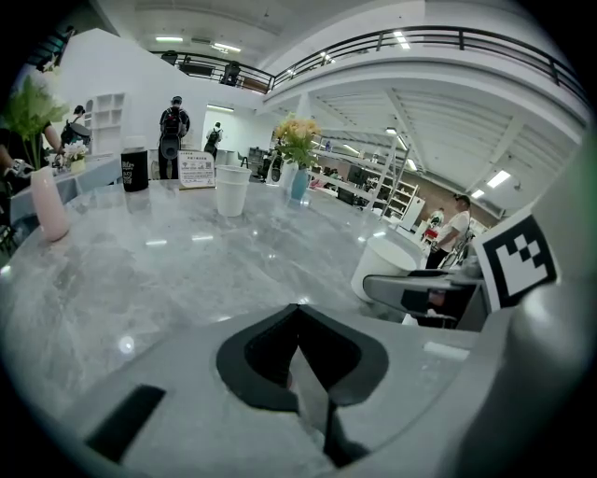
Query: Which lies at the greater depth: the spot at pixel (409, 175) or the spot at pixel (364, 271)?
Result: spot at pixel (409, 175)
Query: distance camera the spot at pixel (178, 237)
(Unit: centimeters) Roughly is fine.
Result: 18
Query: I want the one farther from the camera, the spot at pixel (314, 248) or the spot at pixel (196, 142).
Result: spot at pixel (196, 142)
Query: distance camera the spot at pixel (420, 160)
(Unit: centimeters) Roughly is fine.
Result: 345
Query: Camera-to-spot at pixel (283, 274) range, in centimeters? Roughly is fine.
Result: 19
